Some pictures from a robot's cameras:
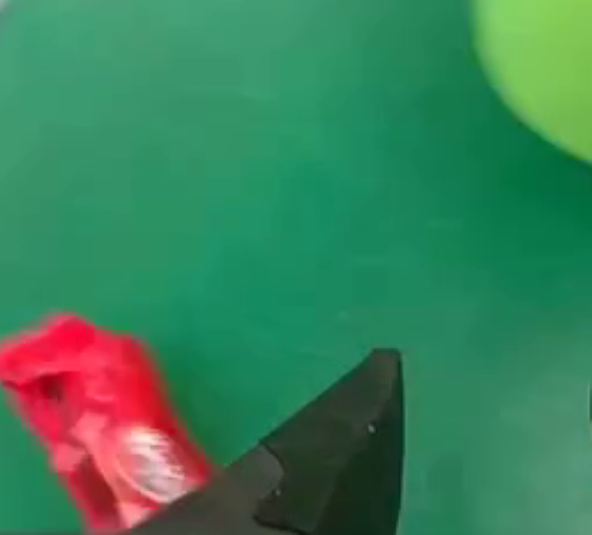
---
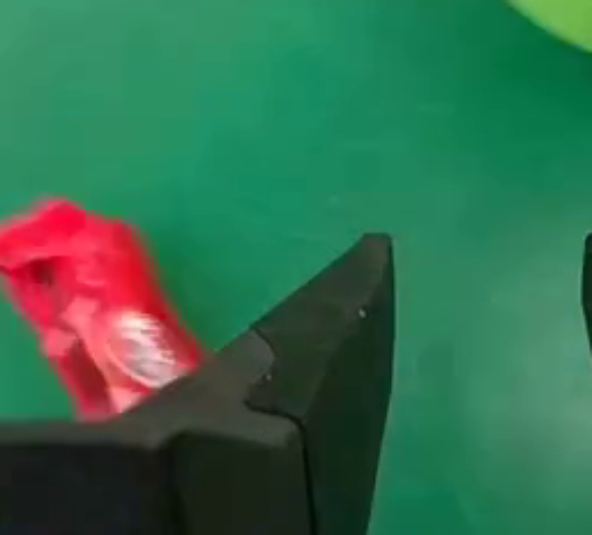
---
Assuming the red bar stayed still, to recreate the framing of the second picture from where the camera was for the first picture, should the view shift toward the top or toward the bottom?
Toward the bottom

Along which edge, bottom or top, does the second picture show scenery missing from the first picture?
Bottom

